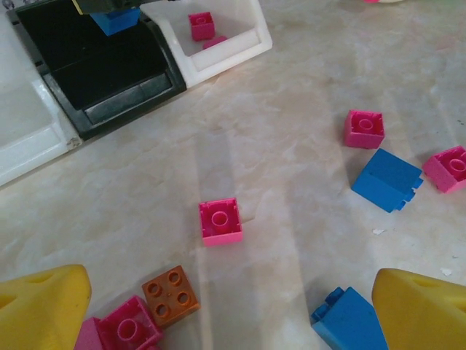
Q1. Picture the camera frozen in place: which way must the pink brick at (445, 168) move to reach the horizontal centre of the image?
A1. left

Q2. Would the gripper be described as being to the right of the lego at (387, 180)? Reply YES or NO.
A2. NO

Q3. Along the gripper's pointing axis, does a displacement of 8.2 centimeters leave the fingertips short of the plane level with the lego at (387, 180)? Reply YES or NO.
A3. YES

